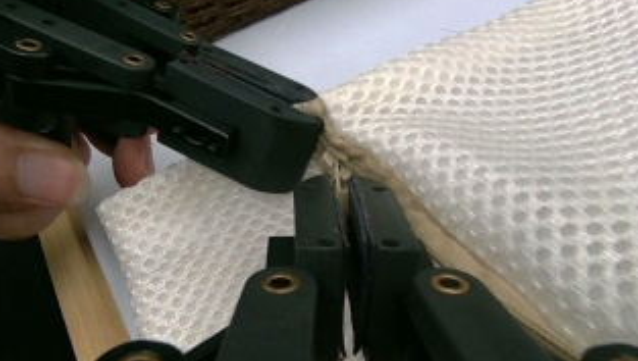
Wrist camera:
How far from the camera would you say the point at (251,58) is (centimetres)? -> Estimated at 28 cm.
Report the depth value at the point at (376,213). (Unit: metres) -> 0.09 m, roughly.
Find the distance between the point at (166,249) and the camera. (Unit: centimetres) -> It's roughly 14 cm from the lens.
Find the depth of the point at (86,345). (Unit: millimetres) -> About 159 mm from the camera.
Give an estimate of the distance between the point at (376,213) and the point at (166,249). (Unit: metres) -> The distance is about 0.08 m.
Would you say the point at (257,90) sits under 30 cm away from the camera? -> yes
